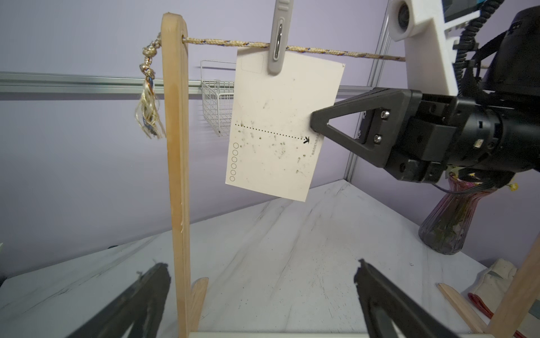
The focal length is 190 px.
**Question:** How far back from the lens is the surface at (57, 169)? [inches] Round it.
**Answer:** 16 inches

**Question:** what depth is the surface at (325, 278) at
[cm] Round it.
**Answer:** 47 centimeters

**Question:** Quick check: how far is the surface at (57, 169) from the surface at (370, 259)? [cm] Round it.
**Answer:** 80 centimeters

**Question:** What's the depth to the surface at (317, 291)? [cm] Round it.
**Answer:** 45 centimeters

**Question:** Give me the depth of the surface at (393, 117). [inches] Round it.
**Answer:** 6 inches

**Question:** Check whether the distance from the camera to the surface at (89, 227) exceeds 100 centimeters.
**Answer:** No

